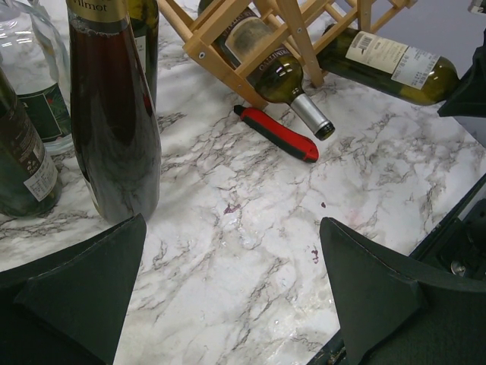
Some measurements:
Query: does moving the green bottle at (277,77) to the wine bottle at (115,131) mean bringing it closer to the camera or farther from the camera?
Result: Closer
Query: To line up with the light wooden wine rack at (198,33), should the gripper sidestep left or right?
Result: Left
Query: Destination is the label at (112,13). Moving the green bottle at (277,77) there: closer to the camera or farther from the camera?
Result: Closer
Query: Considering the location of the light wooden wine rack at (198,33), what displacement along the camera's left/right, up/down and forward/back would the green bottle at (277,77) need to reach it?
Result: 9 centimetres left, 0 centimetres up, 12 centimetres back
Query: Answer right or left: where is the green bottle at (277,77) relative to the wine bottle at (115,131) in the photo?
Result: Right
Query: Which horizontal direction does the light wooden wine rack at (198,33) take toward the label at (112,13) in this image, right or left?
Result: Left
